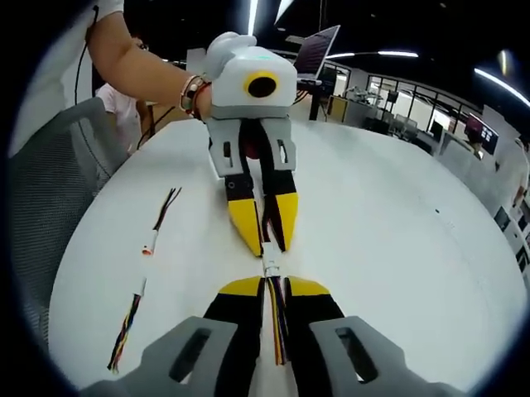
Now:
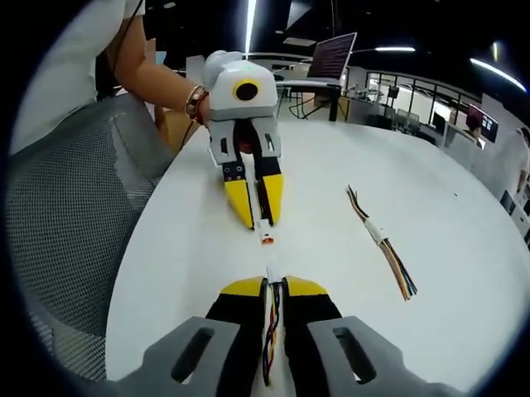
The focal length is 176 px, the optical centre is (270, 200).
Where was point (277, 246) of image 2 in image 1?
[154, 258]
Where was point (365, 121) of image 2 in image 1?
[361, 124]
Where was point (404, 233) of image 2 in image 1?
[327, 269]
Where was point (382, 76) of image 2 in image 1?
[383, 80]
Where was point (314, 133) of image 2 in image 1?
hidden
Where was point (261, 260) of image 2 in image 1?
[137, 268]
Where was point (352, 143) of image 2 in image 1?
[316, 144]
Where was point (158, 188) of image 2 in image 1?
[103, 189]
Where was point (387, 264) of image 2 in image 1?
[272, 310]
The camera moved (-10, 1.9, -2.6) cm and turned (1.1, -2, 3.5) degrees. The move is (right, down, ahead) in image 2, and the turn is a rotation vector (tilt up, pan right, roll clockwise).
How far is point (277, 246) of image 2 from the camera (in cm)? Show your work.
In image 1: (154, 258)
Lens distortion: too large to triangulate
Depth ≈ 15.2 cm
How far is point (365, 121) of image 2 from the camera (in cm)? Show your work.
In image 1: (361, 124)
Lens distortion: too large to triangulate
Depth ≈ 367.8 cm
